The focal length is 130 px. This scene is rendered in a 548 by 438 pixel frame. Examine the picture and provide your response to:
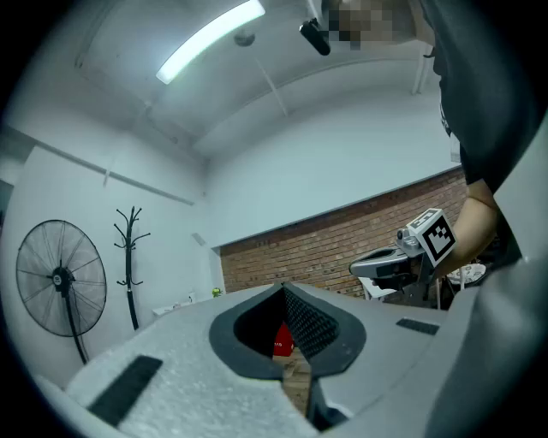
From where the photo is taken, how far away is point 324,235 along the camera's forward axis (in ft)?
4.32

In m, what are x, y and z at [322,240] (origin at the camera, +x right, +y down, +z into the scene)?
(0.485, 0.232, 1.314)

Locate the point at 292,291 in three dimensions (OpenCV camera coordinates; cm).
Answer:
(1.2, 5.7, 9.3)

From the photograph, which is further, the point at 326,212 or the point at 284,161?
the point at 284,161

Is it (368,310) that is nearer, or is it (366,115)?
(368,310)

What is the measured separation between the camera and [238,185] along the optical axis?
5.817 ft

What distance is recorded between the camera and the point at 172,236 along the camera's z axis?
141.4 cm

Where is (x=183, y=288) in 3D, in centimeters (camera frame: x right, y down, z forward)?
(-116.9, 88.3, 131.0)

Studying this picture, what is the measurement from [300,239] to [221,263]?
1.25 meters

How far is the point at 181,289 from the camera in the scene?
127.7 centimetres

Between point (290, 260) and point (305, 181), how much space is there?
0.90m

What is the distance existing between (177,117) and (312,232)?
2506mm

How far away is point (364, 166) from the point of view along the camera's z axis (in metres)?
1.16

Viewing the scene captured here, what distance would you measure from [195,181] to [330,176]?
2.04 meters

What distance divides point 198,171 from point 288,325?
256.8cm

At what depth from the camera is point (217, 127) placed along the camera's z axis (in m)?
1.69

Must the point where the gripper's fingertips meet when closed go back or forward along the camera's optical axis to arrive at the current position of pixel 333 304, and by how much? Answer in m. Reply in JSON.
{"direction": "back", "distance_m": 0.045}

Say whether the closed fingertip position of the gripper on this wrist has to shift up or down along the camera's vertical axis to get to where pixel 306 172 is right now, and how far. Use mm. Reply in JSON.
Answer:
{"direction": "up", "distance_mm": 584}

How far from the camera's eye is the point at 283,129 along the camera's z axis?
5.494 ft

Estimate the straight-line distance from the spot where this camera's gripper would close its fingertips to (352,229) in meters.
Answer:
1.34

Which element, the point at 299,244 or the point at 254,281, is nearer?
the point at 299,244

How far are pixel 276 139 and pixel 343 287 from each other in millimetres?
2036

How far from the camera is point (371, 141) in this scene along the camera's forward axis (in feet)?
3.82

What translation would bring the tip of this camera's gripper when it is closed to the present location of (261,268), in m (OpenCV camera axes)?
(-0.191, 0.557, 1.424)

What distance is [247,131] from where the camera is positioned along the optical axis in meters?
1.91

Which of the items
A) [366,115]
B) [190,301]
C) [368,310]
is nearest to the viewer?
[368,310]

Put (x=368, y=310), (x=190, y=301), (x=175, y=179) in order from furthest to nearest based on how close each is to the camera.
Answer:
(x=175, y=179) → (x=190, y=301) → (x=368, y=310)
